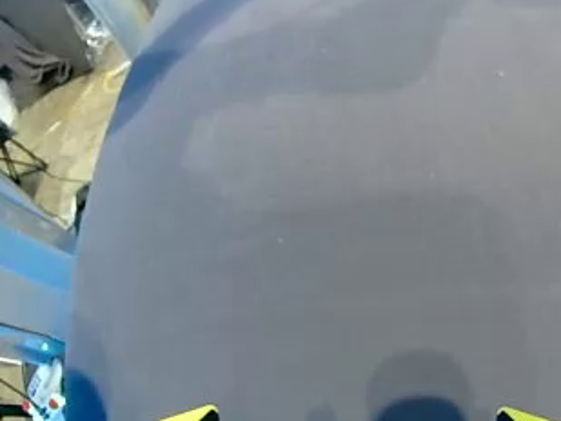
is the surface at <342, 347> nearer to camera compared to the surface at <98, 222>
Yep.

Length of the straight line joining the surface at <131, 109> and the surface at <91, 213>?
5.8 inches.

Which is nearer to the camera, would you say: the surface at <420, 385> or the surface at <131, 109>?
The surface at <420, 385>.

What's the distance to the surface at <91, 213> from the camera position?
16.2 inches.

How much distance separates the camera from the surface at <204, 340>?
11.5 inches.

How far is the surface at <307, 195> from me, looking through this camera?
12.5 inches.

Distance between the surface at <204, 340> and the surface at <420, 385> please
6.8 inches.

